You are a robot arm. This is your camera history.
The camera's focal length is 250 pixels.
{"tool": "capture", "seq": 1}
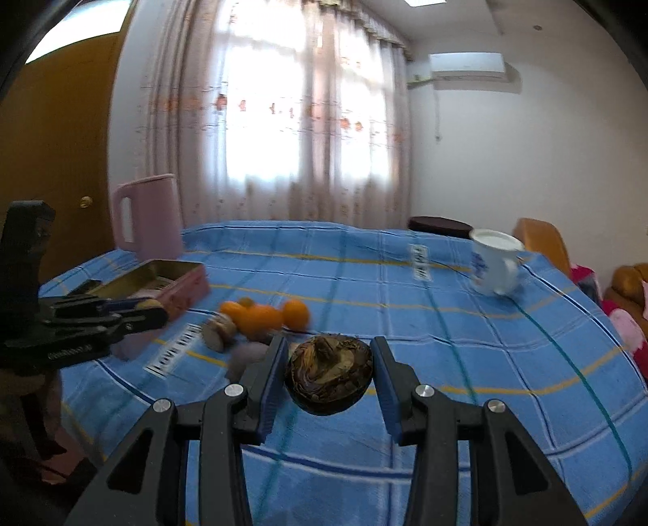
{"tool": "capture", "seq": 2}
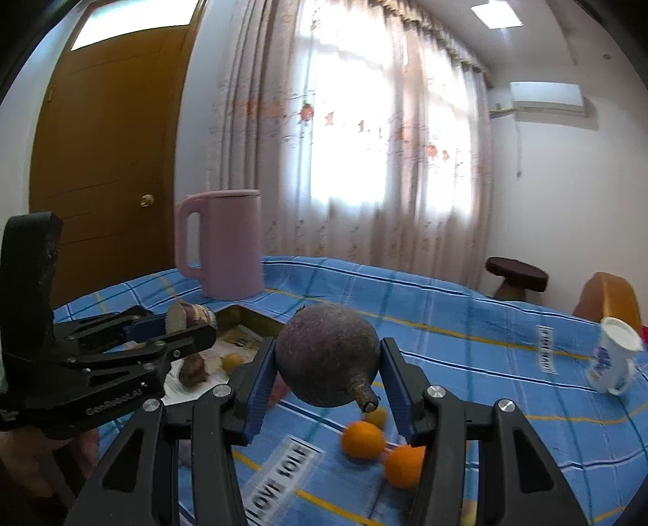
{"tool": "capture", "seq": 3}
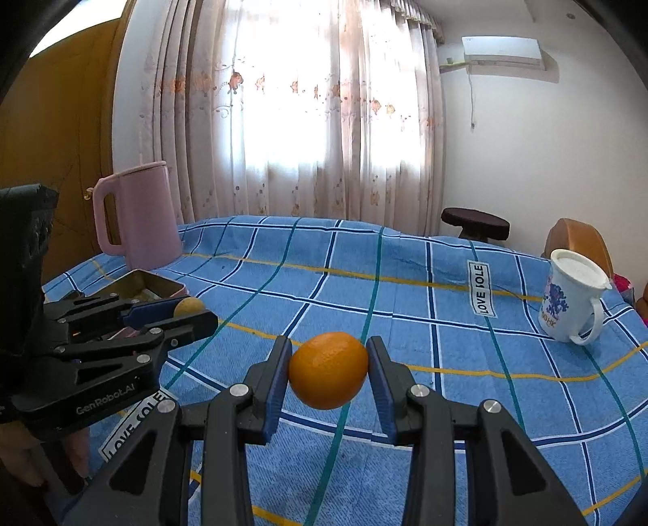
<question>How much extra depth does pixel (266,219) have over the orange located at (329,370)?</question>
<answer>About 36.6 cm.</answer>
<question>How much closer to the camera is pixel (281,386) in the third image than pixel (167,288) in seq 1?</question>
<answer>19.5 cm.</answer>
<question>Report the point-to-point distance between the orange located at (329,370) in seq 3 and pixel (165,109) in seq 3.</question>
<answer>About 115.1 cm.</answer>
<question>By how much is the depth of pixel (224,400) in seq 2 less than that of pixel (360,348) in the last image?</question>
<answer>4.3 cm.</answer>
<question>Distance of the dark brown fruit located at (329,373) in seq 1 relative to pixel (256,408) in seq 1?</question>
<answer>About 3.6 cm.</answer>
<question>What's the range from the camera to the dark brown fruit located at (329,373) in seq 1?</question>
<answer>About 9.5 cm.</answer>
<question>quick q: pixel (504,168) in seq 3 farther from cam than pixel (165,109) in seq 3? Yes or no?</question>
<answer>Yes.</answer>
